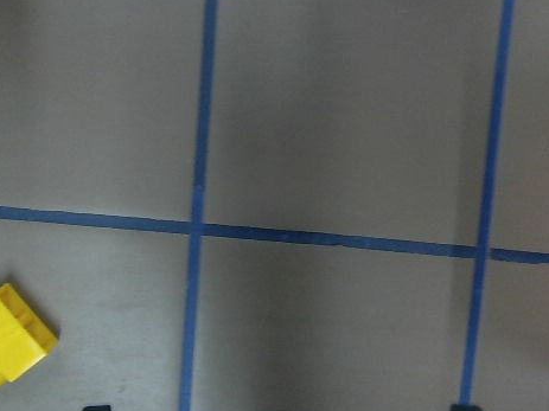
Estimate the camera's range to the spot at pixel (135, 8). Round it. Say it as you would aloud. forty-three centimetres
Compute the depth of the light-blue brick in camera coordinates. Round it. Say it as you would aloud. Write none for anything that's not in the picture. none
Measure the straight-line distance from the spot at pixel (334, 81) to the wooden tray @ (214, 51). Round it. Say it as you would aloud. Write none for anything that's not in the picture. none
Less than 20 centimetres between the lens and the yellow brick? Write 1 for yes and 0 for no. Write none for anything that's not in the picture. 0
